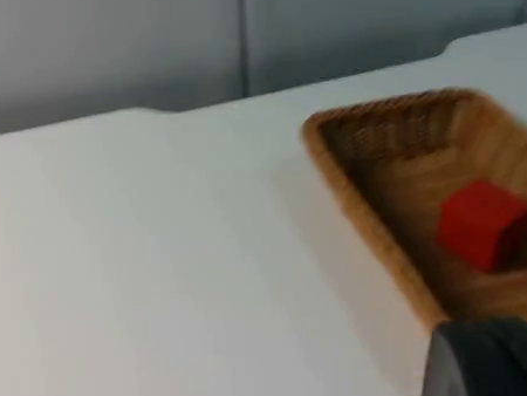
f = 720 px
width of the cube ... 0.069 m
camera-nearest of the grey panels and the cube ... the cube
